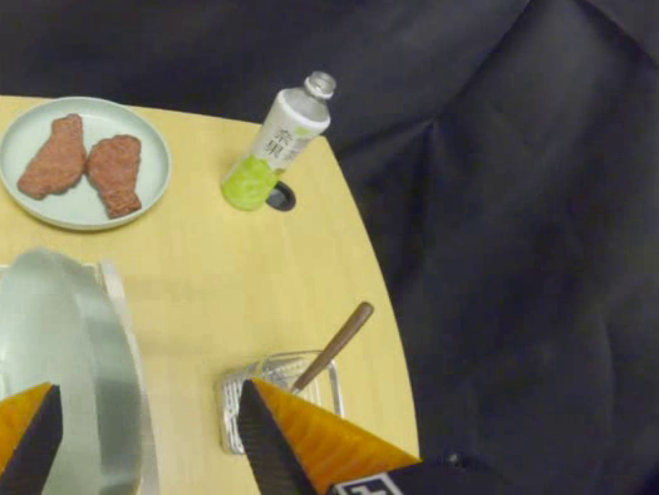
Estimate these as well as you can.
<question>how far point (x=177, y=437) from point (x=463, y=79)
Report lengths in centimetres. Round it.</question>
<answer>I'd say 90 centimetres.</answer>
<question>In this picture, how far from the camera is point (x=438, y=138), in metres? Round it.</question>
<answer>About 0.89 metres.</answer>
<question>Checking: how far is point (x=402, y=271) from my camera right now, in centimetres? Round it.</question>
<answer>Somewhere near 99 centimetres.</answer>
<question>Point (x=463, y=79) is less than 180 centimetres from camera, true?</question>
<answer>Yes</answer>
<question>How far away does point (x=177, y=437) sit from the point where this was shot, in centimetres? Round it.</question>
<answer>Depth: 32 centimetres.</answer>
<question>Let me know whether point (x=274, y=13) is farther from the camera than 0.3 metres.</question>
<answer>Yes</answer>
